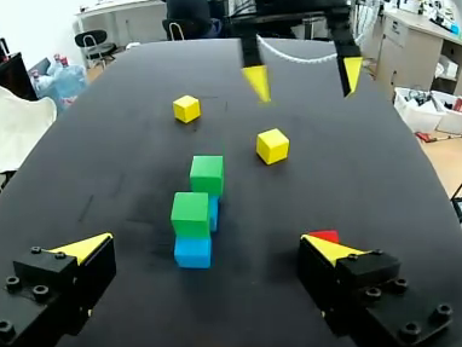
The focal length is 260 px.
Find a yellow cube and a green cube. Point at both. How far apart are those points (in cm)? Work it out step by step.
Yellow cube: at (272, 146), depth ≈ 30.7 cm
Green cube: at (189, 218), depth ≈ 20.6 cm
Offset across the image ≈ 11.3 cm
Depth offset = 30.7 - 20.6 = 10.1 cm
Straight-line distance = √(offset across the image² + depth offset²) = √(11.3² + 10.1²) = 15.2 cm
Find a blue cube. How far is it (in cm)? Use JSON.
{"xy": [191, 249], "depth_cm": 21.1}
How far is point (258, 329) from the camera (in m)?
0.175
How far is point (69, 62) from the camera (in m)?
1.818
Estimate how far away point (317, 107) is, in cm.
42.0
